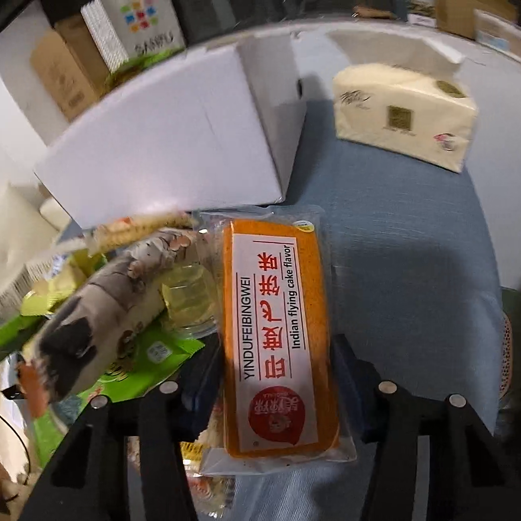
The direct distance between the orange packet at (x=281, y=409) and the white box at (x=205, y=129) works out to 0.17m.
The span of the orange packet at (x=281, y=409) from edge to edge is 0.05m.
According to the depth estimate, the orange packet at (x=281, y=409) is 0.10m from the camera.
